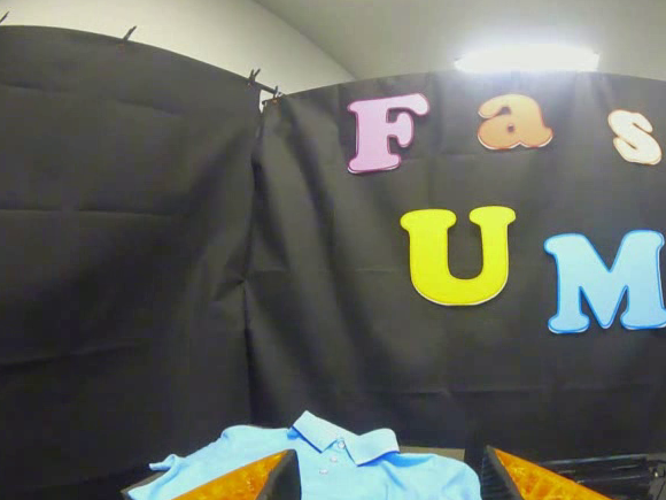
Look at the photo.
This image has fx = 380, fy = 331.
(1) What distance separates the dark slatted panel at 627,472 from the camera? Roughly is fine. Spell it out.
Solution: two hundred ninety-six millimetres
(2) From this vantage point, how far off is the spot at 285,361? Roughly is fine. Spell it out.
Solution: one thousand thirty-eight millimetres
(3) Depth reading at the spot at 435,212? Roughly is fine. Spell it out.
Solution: one thousand fifty-one millimetres
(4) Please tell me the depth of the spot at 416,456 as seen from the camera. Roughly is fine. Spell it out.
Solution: four hundred five millimetres
